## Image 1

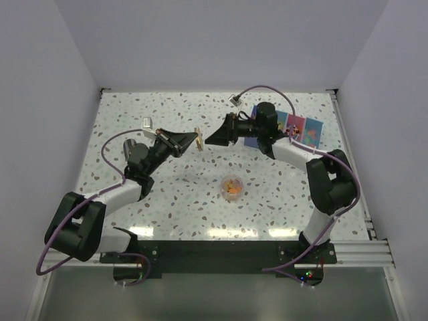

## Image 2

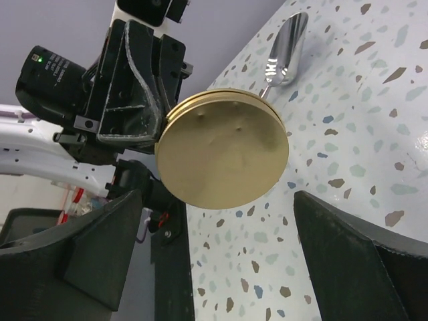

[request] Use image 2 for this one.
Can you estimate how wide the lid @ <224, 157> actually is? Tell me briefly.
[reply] The lid @ <224, 157> is roughly 0.079 meters across.
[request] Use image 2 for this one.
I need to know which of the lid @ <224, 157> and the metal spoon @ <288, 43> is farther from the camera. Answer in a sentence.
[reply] Given the lid @ <224, 157> and the metal spoon @ <288, 43>, the farther one from the lens is the metal spoon.
